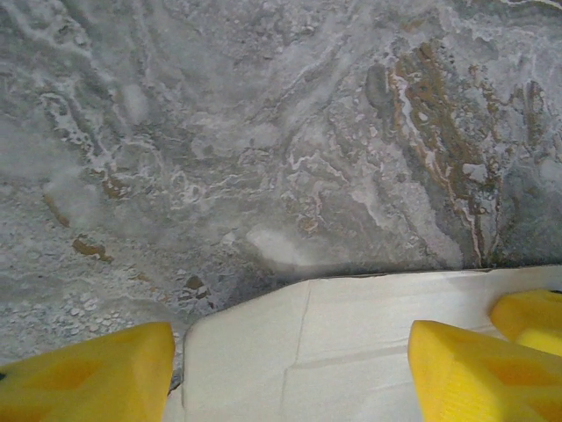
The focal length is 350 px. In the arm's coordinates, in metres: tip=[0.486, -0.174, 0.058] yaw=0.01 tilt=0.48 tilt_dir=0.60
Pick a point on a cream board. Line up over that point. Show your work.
Cream board: at (313, 351)
Spot straight below the gripper: (250, 290)
Offset right in the image ≈ 0.026 m
Offset up in the image ≈ -0.031 m
Image right, in the arm's axes = (cos(yaw), sin(yaw)) = (cos(0.01), sin(0.01)) = (1.000, 0.010)
Image up, in the arm's axes = (-sin(yaw), cos(yaw)) = (-0.010, 1.000)
Move = offset right · image right + offset up · image up = 0.026 · (1.000, 0.010) + (-0.031) · (-0.010, 1.000) = (0.026, -0.031) m
New position = tip + move = (0.486, -0.174) + (0.026, -0.031) = (0.512, -0.205) m
Length of the move = √(0.026² + (-0.031)²) = 0.040 m
Lined up already (within 0.02 m)? 0.040 ≥ 0.02, so no
